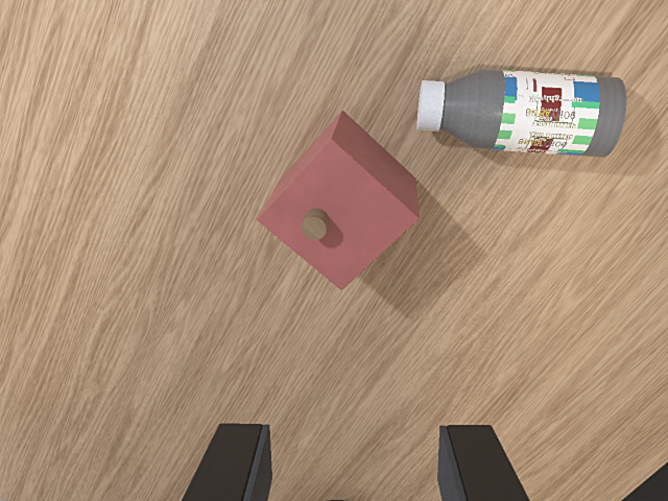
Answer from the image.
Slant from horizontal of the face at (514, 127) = 12 deg
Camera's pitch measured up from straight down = 26 deg
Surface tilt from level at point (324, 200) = 0 deg
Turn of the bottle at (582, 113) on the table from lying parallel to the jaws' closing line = 4 deg
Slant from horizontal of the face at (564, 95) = 38 deg
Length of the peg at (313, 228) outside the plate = 0.5 inches
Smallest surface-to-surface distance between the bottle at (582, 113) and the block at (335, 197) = 1.1 inches
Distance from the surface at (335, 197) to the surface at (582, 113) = 5.9 inches
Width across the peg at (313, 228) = 0.6 inches
